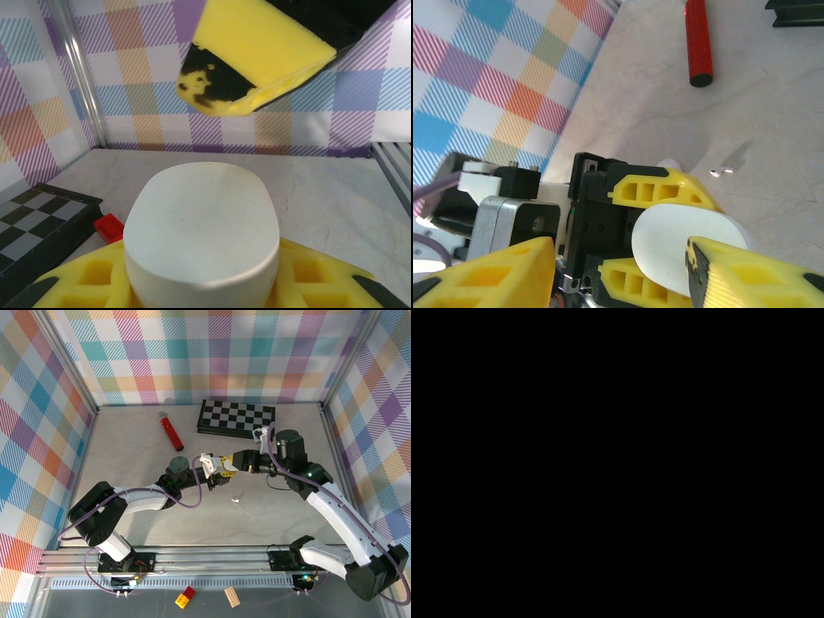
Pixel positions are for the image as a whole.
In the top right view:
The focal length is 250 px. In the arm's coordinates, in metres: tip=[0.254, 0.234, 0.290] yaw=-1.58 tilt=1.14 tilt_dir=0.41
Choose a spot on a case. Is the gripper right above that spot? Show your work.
Case: at (668, 241)
Spot straight below the gripper: (680, 261)
Error right in the image ~ -0.004 m
Error up in the image ~ 0.010 m
Image right, in the arm's axes = (cos(yaw), sin(yaw)) = (cos(-1.58), sin(-1.58)) = (-0.009, -1.000)
Image up, in the arm's axes = (-sin(yaw), cos(yaw)) = (1.000, -0.009)
Move = error right * image right + error up * image up = -0.004 * (-0.009, -1.000) + 0.010 * (1.000, -0.009) = (0.010, 0.004) m
New position = tip + move = (0.254, 0.234) + (0.010, 0.004) = (0.264, 0.238) m
Length of the move = sqrt(0.010**2 + 0.004**2) = 0.011 m
Lined up (within 0.02 m)? 0.011 < 0.02, so yes
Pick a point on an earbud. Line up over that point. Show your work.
Earbud: at (721, 170)
Spot straight below the gripper: (680, 261)
Error right in the image ~ -0.042 m, after correcting for the viewing angle (in raw pixels, the point is right of the landing spot)
Error up in the image ~ 0.149 m
Image right, in the arm's axes = (cos(yaw), sin(yaw)) = (cos(-1.58), sin(-1.58)) = (-0.009, -1.000)
Image up, in the arm's axes = (-sin(yaw), cos(yaw)) = (1.000, -0.009)
Move = error right * image right + error up * image up = -0.042 * (-0.009, -1.000) + 0.149 * (1.000, -0.009) = (0.149, 0.041) m
New position = tip + move = (0.254, 0.234) + (0.149, 0.041) = (0.403, 0.275) m
Length of the move = sqrt(0.149**2 + 0.041**2) = 0.155 m
Lined up before moving (within 0.02 m)? 0.155 >= 0.02, so no
